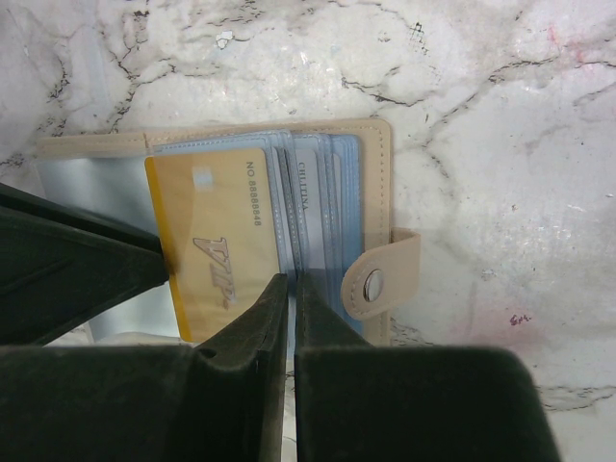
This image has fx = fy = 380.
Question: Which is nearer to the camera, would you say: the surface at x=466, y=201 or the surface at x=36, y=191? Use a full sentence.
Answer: Comparing how far the surface at x=466, y=201 and the surface at x=36, y=191 are from the camera, the nearer is the surface at x=466, y=201.

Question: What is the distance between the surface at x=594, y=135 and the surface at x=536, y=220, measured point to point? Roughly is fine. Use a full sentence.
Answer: Between the surface at x=594, y=135 and the surface at x=536, y=220, the distance is 32 mm.

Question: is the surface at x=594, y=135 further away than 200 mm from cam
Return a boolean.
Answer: false

